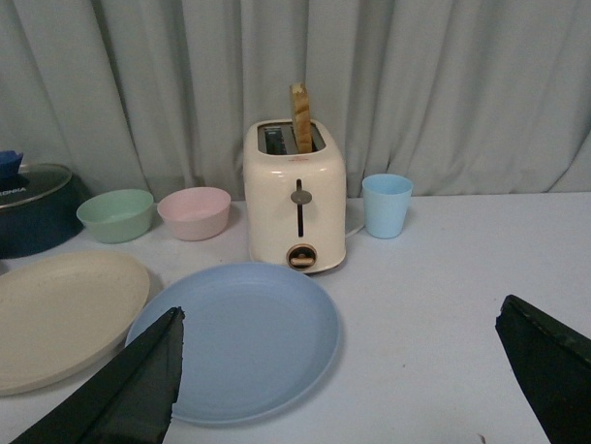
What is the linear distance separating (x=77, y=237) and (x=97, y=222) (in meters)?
0.038

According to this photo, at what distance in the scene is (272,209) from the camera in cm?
48.0

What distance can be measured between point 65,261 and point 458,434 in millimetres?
536

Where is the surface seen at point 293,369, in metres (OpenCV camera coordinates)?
(-0.003, 0.153, 0.399)

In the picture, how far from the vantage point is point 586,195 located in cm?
72.4

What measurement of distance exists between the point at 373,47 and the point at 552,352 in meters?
0.583

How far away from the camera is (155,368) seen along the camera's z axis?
0.270ft

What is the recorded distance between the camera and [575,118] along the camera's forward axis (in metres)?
0.640

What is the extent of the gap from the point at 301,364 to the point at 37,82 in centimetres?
58.4

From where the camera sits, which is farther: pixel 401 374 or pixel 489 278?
pixel 489 278

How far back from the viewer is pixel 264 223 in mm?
491

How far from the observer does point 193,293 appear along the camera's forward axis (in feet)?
1.602

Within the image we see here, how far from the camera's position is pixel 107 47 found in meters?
0.579

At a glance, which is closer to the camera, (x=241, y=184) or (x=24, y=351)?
(x=24, y=351)

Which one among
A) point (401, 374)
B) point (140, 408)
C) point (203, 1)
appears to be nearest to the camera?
point (140, 408)

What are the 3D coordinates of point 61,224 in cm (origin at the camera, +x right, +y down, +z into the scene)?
(-37.4, 0.4, 61.1)

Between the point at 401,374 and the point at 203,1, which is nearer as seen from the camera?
the point at 401,374

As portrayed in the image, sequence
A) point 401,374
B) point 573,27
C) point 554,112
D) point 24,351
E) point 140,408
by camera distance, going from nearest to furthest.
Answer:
point 140,408 < point 401,374 < point 24,351 < point 573,27 < point 554,112

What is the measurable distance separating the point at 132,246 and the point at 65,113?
0.779 ft

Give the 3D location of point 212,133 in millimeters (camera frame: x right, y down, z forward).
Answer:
(-136, -146, 634)

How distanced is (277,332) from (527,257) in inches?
15.44

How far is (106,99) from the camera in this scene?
1.973 ft

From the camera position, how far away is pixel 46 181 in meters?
0.614
